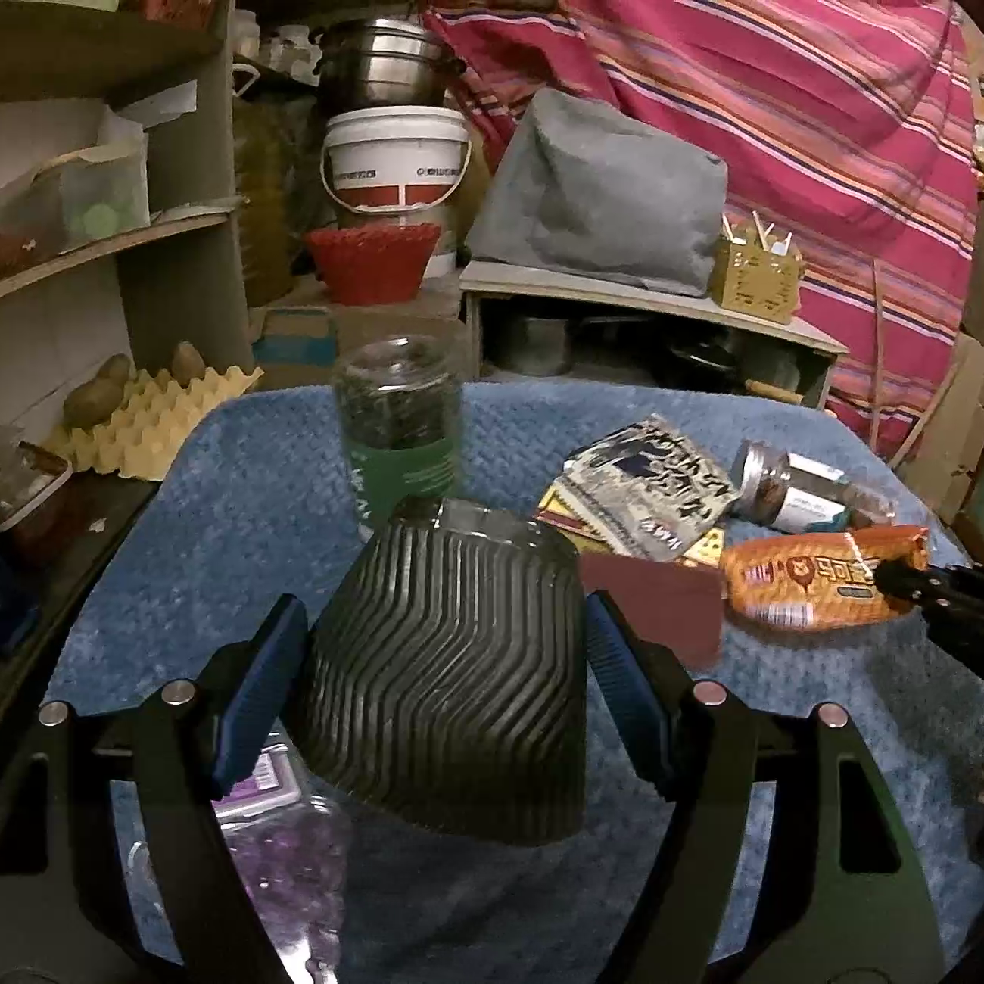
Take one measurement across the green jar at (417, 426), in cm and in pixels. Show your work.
Actual size: about 5.2 cm
Opposite edges: (341, 439), (460, 420)
Size in the image = sqrt((460 - 341)^2 + (439 - 420)^2) = 121 px
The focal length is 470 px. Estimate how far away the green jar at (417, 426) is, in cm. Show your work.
Distance from the camera = focal length * actual size / size in the image = 470 * 5.2 / 121 = 20.2 cm
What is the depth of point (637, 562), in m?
0.227
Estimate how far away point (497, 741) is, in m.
0.079
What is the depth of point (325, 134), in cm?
75.7
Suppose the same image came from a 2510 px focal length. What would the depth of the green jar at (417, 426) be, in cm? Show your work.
Distance from the camera = focal length * actual size / size in the image = 2510 * 5.2 / 121 = 107.9 cm
